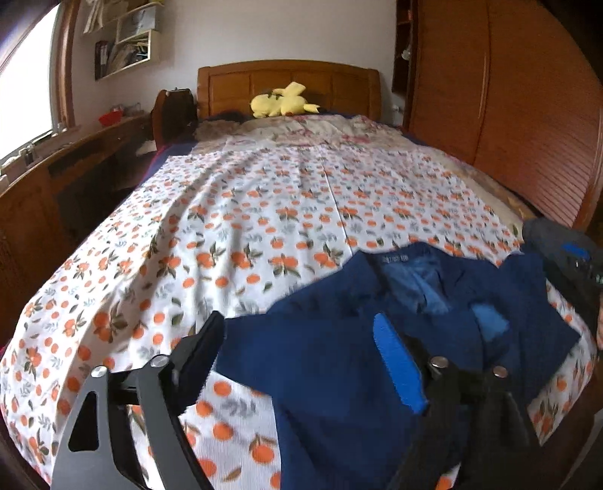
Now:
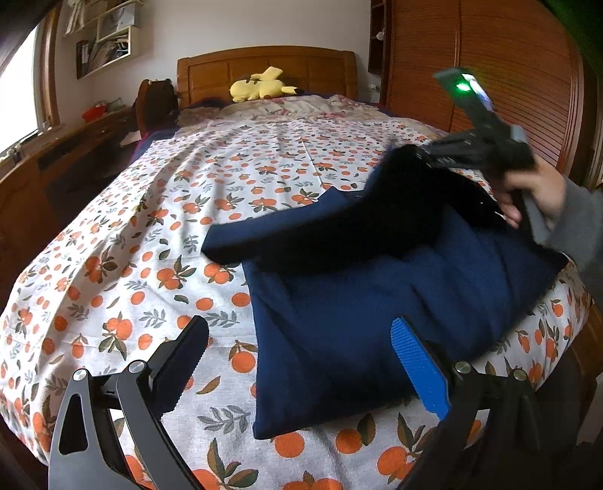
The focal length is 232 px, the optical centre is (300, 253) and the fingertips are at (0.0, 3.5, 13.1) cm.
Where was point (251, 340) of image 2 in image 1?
[270, 433]
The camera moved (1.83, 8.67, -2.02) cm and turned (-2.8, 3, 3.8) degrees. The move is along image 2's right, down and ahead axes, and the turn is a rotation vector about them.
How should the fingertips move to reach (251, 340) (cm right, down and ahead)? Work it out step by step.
Same point in image 1: (270, 433)
Lens distortion: too large to triangulate
Depth ≈ 19.9 cm
Right of the camera ≈ -4.5 cm
Down from the camera ≈ 7.9 cm
From the fingertips = (right, down, depth) − fingertips = (-4.5, 7.9, 19.9) − (0.0, 3.5, 13.1) = (-4.5, 4.4, 6.8) cm
If I closed now, would that point be between the fingertips? no
